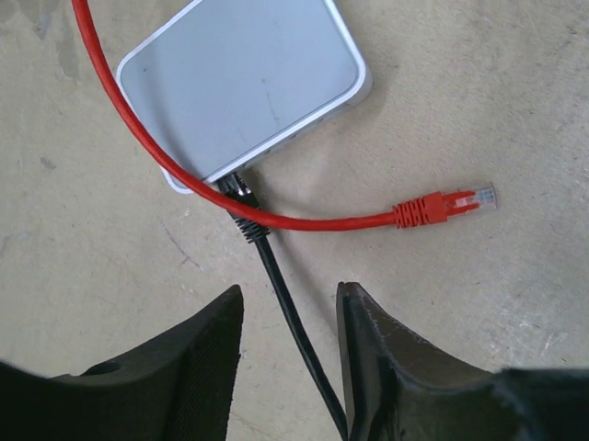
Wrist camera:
What's the spatial distance between the spot at (367,225) and the spot at (308,266)?
A: 1.9 cm
B: 3.9 cm
B
Report the depth value at the spot at (489,78).
A: 28.0 cm
B: 15.7 cm
C: 8.8 cm
D: 5.0 cm
B
Relative to the camera, is the spot at (367,225) nearer than the spot at (146,321)?
A: No
B: Yes
B
